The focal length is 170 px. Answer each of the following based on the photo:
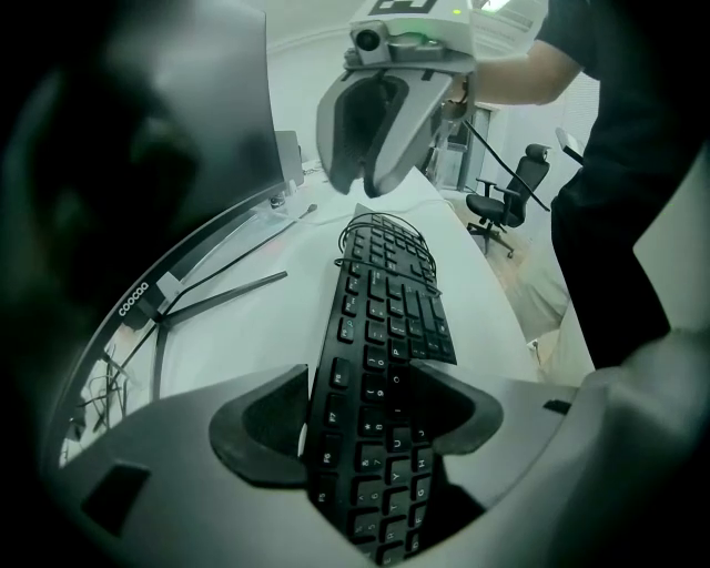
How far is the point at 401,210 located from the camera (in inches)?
16.42

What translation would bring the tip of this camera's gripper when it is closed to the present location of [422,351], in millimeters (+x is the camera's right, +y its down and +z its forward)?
(40, -3, 4)

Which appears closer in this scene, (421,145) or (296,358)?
(421,145)

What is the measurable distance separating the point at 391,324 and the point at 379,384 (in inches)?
1.65

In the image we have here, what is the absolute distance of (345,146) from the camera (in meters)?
0.09

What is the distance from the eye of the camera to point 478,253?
26.8 centimetres

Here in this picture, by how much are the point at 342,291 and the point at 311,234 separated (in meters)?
0.27

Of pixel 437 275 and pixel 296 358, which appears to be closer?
pixel 296 358

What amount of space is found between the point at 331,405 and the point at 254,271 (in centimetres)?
27.4

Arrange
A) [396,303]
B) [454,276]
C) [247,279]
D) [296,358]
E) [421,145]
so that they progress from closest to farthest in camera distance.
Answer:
[421,145], [396,303], [296,358], [454,276], [247,279]

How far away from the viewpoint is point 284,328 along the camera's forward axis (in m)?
0.19

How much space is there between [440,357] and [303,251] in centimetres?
27.9

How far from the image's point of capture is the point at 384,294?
0.13m

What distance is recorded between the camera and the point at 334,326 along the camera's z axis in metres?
0.11

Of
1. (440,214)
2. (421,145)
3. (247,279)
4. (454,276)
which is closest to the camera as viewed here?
(421,145)

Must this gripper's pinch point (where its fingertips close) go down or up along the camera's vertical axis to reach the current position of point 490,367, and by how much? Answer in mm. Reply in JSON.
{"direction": "down", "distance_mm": 35}

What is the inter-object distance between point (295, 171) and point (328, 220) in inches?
17.62

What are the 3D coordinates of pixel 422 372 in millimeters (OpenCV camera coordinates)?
(36, 49, 81)

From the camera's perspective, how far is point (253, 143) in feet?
0.64

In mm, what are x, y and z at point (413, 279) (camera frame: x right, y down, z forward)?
(52, -3, 149)

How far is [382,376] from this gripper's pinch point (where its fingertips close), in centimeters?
1.6

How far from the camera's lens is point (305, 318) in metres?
0.20

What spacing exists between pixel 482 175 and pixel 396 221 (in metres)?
4.50

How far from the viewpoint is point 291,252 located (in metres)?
0.31

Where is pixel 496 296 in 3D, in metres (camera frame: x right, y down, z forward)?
(0.198, 0.020, 0.197)

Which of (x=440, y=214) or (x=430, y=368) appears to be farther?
(x=440, y=214)

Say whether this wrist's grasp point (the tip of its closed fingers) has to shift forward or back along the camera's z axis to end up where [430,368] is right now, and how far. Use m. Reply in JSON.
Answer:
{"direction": "back", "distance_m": 0.030}
